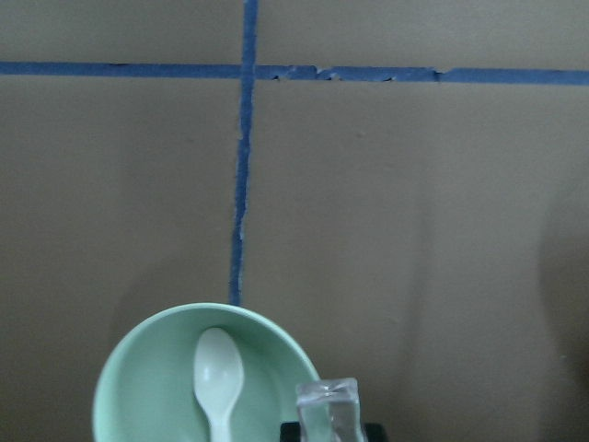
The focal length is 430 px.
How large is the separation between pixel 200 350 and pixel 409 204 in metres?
0.17

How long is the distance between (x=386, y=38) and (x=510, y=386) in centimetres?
24.4

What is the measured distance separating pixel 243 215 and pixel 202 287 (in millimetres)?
58

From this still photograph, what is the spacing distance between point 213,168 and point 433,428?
9.00 inches

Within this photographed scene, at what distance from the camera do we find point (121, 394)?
0.842 ft

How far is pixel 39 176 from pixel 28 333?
11.6 centimetres

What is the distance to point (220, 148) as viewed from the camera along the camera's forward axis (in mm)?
298

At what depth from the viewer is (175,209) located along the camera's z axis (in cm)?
30.0

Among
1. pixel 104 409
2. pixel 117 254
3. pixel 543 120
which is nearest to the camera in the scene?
pixel 104 409

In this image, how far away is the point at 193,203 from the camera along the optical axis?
29.9 centimetres

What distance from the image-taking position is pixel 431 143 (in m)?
0.28

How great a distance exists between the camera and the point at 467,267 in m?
0.28

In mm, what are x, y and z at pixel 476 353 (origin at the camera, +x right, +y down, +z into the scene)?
(118, 87, 277)

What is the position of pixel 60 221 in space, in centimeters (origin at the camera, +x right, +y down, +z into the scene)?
(-17.1, 0.1, 31.0)

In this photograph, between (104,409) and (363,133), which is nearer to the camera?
(104,409)

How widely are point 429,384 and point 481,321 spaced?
0.05m

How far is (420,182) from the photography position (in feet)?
0.93

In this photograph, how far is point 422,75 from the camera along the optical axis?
28.5 centimetres

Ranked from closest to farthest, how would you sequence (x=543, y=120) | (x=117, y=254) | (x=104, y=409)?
(x=104, y=409), (x=543, y=120), (x=117, y=254)

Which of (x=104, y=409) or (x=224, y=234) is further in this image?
(x=224, y=234)

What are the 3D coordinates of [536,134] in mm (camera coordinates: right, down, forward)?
(157, -55, 277)

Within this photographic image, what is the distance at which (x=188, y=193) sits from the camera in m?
0.30

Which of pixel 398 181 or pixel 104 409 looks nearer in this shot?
pixel 104 409
